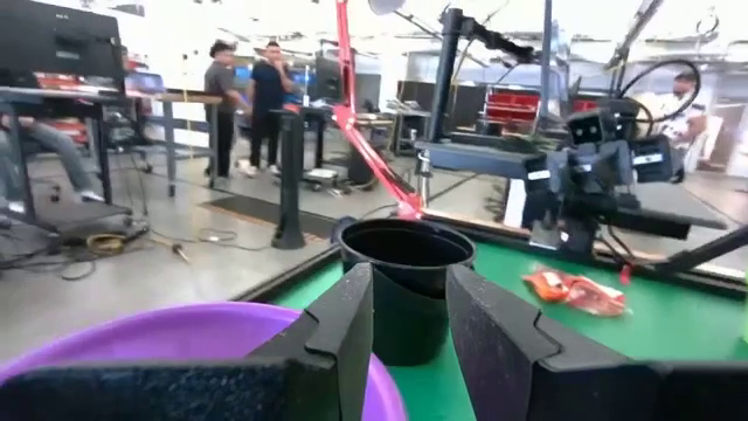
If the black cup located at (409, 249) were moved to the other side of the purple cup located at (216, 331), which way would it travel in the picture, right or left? left
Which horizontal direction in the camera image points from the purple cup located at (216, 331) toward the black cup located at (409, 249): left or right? right
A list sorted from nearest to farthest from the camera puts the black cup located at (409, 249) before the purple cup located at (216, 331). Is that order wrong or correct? wrong
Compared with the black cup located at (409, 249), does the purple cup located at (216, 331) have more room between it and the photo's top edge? yes
